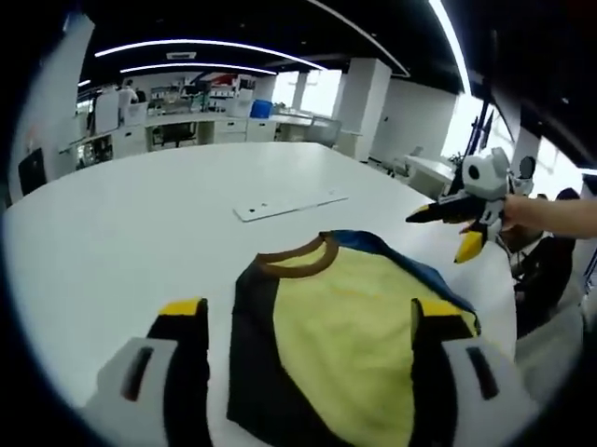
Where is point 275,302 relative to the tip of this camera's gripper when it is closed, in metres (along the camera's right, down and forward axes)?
(-0.035, 0.049, 0.090)

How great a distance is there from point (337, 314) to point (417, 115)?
17.255 feet

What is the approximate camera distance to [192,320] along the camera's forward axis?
0.073m

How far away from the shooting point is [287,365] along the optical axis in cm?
14.6

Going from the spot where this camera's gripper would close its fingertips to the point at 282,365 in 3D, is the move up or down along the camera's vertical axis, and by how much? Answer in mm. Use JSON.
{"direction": "down", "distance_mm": 86}

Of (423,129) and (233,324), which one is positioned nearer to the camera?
(233,324)

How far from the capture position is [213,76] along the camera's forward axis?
4754 mm

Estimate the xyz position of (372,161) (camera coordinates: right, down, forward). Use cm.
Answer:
(168.9, -146.0, 474.8)

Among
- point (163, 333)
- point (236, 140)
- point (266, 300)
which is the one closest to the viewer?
point (163, 333)

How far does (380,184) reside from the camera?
706mm

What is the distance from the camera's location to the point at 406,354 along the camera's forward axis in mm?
150

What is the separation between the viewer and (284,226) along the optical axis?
1.183 feet

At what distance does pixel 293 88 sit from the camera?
5.714 metres

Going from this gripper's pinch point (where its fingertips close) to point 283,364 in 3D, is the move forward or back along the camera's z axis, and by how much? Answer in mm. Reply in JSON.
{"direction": "forward", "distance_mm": 21}

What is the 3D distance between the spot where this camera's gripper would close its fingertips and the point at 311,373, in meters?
0.099

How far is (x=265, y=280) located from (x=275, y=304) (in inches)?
1.47

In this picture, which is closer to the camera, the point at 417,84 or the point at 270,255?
the point at 270,255

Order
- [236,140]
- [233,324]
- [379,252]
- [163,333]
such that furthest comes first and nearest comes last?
[236,140] > [379,252] > [233,324] > [163,333]

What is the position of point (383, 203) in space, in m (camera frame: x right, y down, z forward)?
(0.229, -0.044, 0.558)

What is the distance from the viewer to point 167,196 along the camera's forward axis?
1.173 ft

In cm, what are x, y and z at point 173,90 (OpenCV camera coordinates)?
(-386.7, -369.3, 379.6)

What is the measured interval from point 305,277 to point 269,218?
0.156 metres

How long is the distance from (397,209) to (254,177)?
16.87 inches

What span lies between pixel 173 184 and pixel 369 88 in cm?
442.0

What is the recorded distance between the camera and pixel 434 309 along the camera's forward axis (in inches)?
3.24

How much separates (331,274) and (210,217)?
0.781 ft

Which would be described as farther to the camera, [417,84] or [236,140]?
[417,84]
